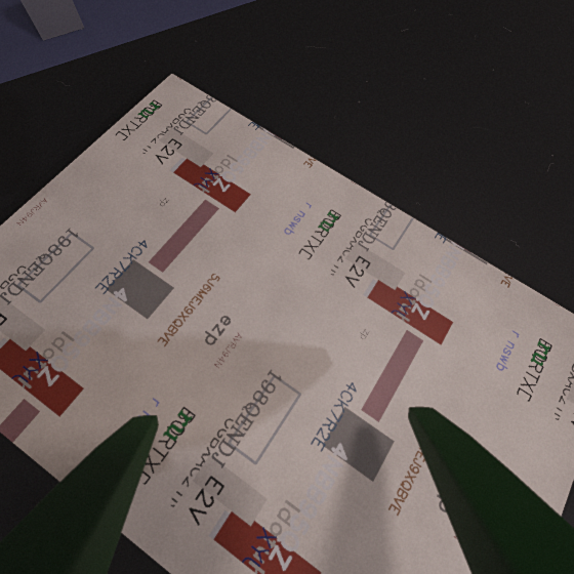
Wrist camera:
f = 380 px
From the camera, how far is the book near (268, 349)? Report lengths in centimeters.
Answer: 14.0 centimetres
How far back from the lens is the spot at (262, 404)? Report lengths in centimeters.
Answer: 13.3 centimetres
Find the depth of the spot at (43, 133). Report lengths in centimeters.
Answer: 19.0 centimetres
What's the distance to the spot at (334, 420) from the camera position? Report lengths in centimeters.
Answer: 13.3 centimetres
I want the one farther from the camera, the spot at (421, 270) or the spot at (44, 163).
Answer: the spot at (44, 163)
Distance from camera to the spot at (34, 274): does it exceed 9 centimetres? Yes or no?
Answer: yes
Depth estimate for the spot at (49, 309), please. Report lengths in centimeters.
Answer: 13.9 centimetres
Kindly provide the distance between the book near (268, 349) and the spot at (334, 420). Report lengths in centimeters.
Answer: 3.5 centimetres
